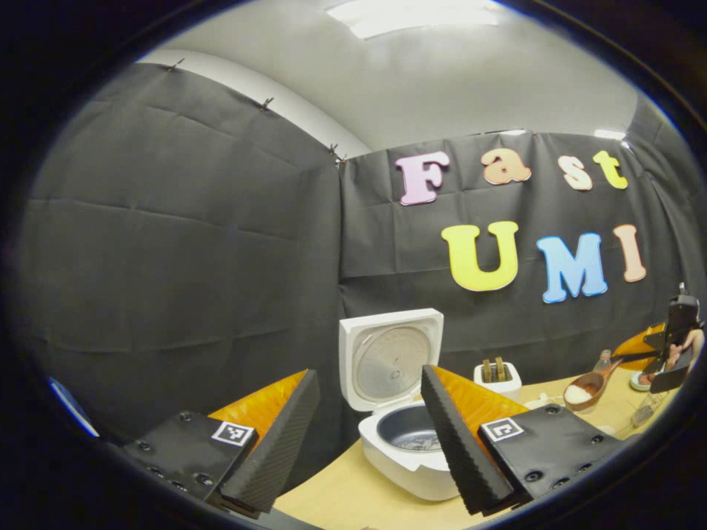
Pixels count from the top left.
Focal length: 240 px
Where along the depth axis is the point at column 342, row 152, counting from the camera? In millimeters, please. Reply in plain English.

From the lens, the point at column 342, row 152 is about 1621 mm away.

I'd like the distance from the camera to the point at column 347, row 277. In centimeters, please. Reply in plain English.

Along the camera's viewing axis, the point at column 347, row 277 is 123.8 cm out.

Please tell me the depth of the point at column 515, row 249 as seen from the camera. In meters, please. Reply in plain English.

From the viewpoint of this photo, the point at column 515, row 249 is 0.846 m away.

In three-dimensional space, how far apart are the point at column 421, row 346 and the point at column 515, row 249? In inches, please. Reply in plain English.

The point at column 421, row 346 and the point at column 515, row 249 are 27.7 in apart.

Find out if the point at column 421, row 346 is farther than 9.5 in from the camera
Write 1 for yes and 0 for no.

1

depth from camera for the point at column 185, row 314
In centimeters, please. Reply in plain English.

The point at column 185, row 314 sits 56.4 cm from the camera.

